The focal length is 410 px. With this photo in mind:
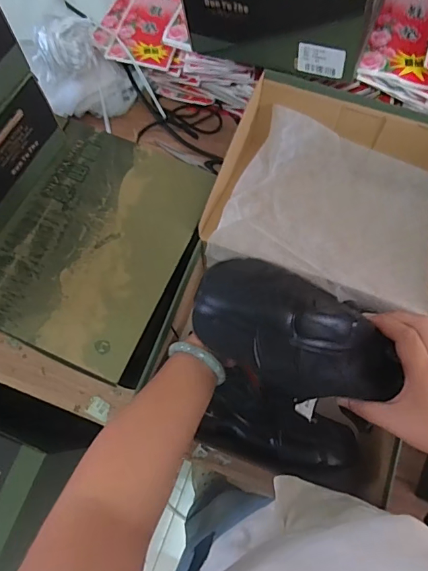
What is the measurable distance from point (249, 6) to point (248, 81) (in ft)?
0.529

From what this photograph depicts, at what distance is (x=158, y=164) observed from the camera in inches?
23.90

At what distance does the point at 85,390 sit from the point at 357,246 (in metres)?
0.461

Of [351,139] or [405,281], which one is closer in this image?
[405,281]

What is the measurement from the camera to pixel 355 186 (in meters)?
0.674

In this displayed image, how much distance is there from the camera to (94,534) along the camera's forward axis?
280 millimetres

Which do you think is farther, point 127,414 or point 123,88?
point 123,88

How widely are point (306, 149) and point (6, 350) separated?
0.579 meters

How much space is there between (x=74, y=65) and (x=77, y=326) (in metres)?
0.488

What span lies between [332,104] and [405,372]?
442 mm

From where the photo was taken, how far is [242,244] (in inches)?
22.36

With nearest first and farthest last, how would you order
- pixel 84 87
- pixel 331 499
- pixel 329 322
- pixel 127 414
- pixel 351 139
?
pixel 329 322 < pixel 127 414 < pixel 331 499 < pixel 351 139 < pixel 84 87

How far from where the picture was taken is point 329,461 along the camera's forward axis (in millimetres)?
504

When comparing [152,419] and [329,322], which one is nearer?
[329,322]

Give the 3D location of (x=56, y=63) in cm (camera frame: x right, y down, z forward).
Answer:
(-27.6, -38.9, 72.5)

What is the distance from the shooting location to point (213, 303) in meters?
0.316

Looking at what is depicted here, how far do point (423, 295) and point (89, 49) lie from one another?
69.9 centimetres

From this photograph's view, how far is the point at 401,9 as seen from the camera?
635 mm

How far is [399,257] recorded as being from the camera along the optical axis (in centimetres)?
58.2

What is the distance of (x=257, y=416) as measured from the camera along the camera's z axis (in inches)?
20.38

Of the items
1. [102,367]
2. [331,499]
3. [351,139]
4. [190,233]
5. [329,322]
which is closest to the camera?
[329,322]

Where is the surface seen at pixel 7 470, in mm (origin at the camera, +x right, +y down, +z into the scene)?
(-289, 258, 580)

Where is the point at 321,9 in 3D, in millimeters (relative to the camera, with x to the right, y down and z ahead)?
(135, -346, 520)
